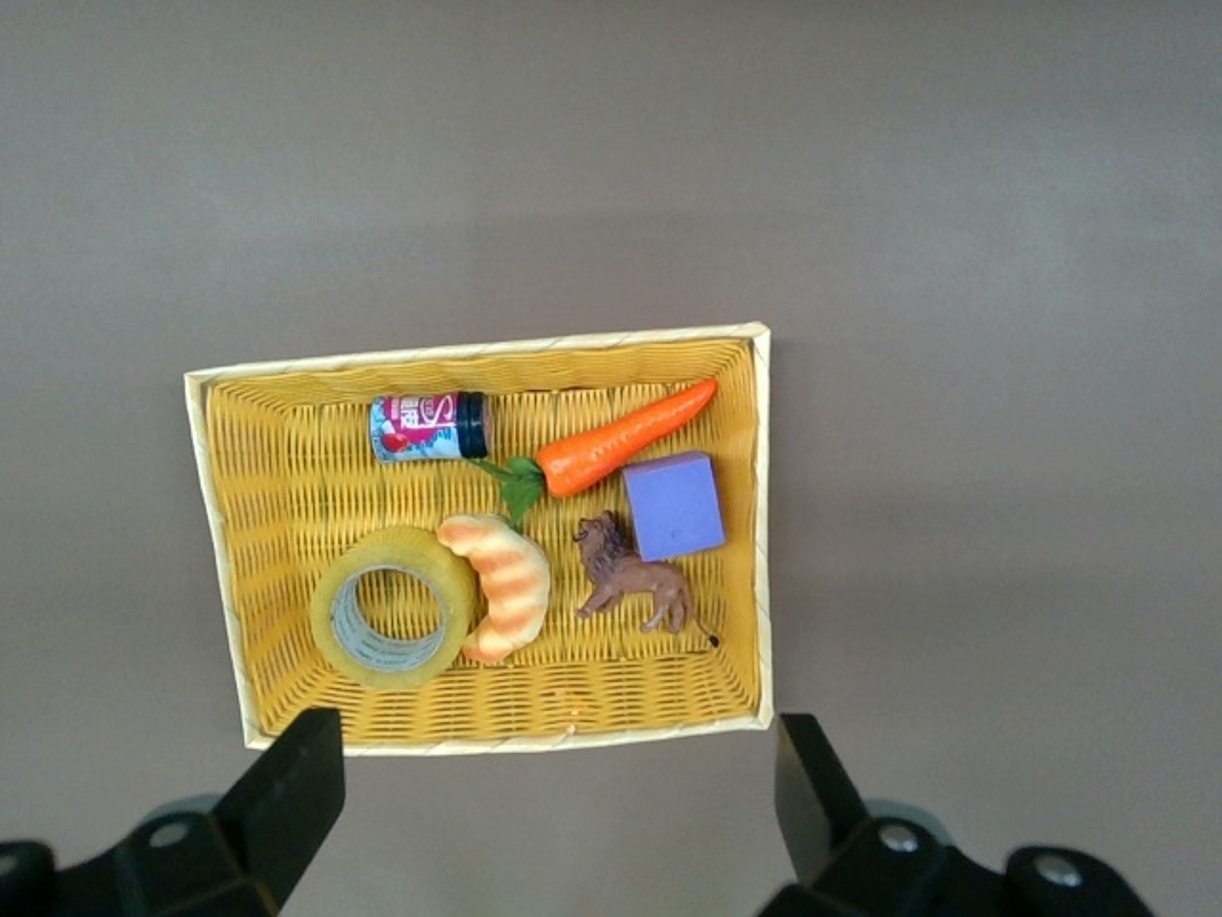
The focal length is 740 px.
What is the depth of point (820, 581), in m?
0.58
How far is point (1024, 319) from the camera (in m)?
0.55
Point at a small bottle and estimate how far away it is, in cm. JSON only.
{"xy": [443, 425], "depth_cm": 50.7}
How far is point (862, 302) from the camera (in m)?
0.55
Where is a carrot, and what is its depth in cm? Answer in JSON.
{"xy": [579, 459], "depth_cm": 52.7}
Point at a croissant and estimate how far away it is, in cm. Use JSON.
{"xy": [510, 564], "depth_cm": 53.6}
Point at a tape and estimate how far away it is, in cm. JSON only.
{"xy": [384, 663], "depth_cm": 54.2}
